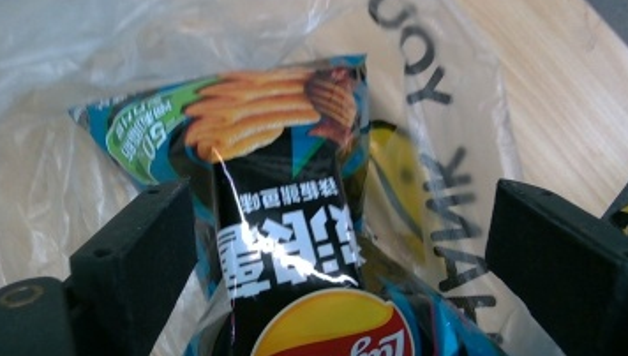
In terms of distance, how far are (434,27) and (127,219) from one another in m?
0.181

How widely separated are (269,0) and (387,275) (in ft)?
0.484

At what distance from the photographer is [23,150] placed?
0.648ft

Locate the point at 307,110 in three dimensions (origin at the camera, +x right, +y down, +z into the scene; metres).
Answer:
(-0.003, -0.028, 0.159)

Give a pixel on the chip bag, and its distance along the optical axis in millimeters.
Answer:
(288,228), 127 millimeters

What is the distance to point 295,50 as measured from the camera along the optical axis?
0.714 feet

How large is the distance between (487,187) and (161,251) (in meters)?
0.169

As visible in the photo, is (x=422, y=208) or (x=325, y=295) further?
(x=422, y=208)

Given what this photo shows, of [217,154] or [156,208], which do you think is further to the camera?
[217,154]

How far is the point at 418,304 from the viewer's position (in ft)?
0.472

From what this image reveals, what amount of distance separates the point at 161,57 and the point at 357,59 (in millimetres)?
106

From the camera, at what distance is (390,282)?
0.465 feet

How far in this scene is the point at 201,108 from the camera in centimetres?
15.4

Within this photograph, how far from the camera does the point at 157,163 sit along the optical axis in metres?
0.157

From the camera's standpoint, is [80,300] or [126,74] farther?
[126,74]

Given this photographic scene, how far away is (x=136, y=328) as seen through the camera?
0.067 m

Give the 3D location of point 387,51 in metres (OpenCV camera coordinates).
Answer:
(0.043, -0.075, 0.227)

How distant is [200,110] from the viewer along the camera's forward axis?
153mm
